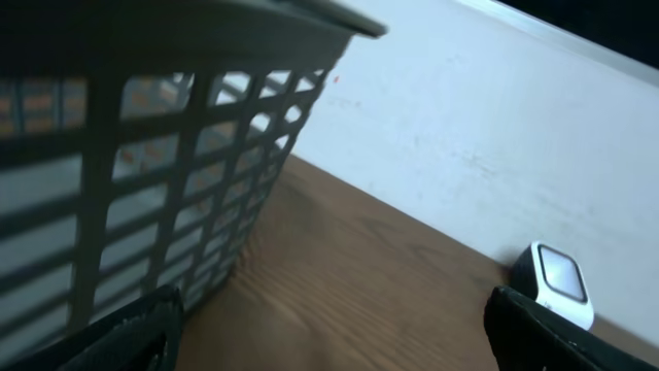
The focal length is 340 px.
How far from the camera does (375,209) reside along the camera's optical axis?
0.611 metres

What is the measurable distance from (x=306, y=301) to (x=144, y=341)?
0.309m

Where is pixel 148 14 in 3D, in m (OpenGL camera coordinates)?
(-0.046, 0.043, -0.083)

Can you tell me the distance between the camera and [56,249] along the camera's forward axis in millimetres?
110

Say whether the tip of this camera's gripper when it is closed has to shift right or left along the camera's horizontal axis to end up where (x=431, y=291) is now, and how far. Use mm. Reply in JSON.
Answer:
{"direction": "right", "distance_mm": 141}

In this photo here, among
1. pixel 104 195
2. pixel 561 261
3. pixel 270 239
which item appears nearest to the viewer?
pixel 104 195

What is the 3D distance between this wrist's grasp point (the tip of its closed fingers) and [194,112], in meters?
0.085

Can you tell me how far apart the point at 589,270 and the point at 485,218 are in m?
0.194

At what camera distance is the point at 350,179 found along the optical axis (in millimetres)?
656

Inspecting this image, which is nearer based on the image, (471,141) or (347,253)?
(347,253)

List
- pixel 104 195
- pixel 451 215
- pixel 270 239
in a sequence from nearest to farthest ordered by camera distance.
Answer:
pixel 104 195 < pixel 270 239 < pixel 451 215

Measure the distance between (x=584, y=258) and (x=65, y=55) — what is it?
71.9 centimetres

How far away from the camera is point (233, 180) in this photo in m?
0.193

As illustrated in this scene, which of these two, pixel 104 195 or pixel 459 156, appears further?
pixel 459 156

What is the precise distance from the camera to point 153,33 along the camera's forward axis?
0.088 m

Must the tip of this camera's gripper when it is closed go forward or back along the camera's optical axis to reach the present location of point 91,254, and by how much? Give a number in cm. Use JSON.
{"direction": "forward", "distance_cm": 3.0}

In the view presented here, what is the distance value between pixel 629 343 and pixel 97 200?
76.9 cm

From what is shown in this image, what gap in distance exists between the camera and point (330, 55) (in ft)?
0.628

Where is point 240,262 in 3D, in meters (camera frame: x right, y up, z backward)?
(-0.106, -0.087, -0.383)

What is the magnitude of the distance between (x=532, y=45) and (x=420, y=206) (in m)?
0.313

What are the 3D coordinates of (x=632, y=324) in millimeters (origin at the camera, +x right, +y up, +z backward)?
(528, -243, -584)

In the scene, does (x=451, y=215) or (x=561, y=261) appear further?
(x=451, y=215)

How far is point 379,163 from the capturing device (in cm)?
62.8

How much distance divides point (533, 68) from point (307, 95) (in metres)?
0.452

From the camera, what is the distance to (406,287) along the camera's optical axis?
1.504ft

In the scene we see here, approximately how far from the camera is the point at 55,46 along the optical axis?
70 millimetres

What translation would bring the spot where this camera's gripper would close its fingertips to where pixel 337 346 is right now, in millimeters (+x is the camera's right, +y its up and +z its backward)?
(5, -129, -242)
